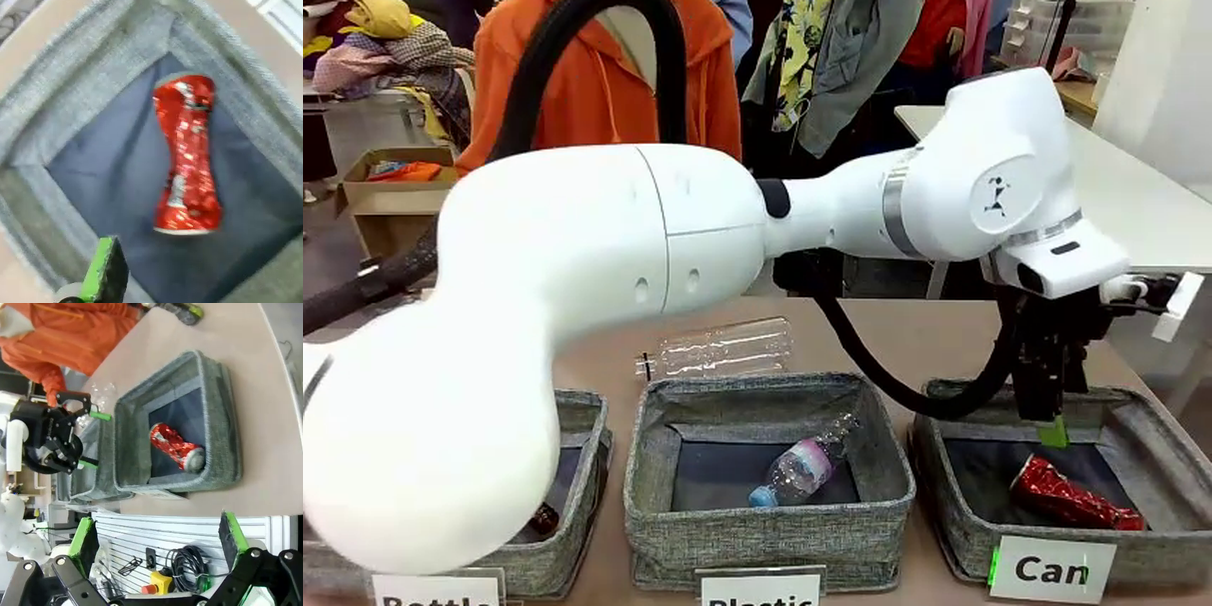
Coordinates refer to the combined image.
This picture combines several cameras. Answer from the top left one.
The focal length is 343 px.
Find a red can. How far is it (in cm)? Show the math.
Position in the image: (186, 155)
Edges: (186, 75), (188, 234)
Apparent size = sqrt((188 - 186)^2 + (234 - 75)^2) = 159 px
Real size: about 11.8 cm
Distance = focal length * real size / apparent size = 343 * 11.8 / 159 = 25.5 cm
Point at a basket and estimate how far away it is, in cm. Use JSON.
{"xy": [13, 135], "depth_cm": 26.6}
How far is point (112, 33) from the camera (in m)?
0.270
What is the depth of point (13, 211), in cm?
25.0
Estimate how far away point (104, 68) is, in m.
0.292
